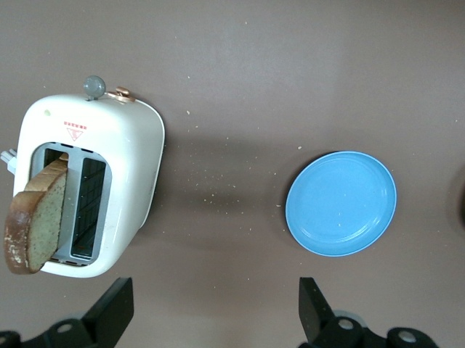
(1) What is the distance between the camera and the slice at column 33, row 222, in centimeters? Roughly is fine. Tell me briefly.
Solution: Maybe 26 cm.
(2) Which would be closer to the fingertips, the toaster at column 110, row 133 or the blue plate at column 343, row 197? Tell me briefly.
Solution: The toaster, it's closer.
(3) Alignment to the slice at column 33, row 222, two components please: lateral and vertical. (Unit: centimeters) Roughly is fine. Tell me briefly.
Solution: 18 cm left and 1 cm up should do it.
